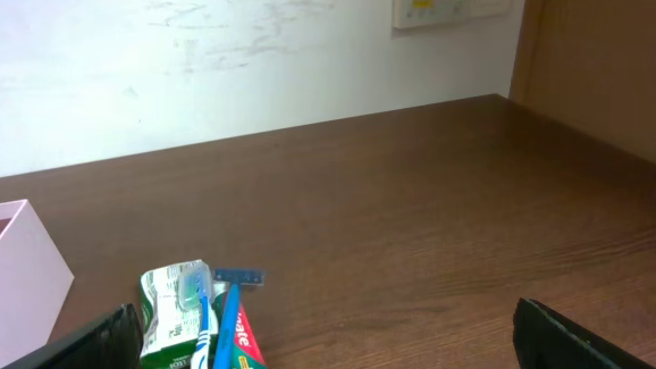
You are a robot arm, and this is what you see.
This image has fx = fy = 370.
how much further is point [230, 36] than point [343, 345] from the cam
=> roughly 258 mm
How far away from the viewer does point [14, 198] sit?
=> roughly 481 mm
Tell me the distance from the camera to point [511, 229].
=> roughly 382 mm
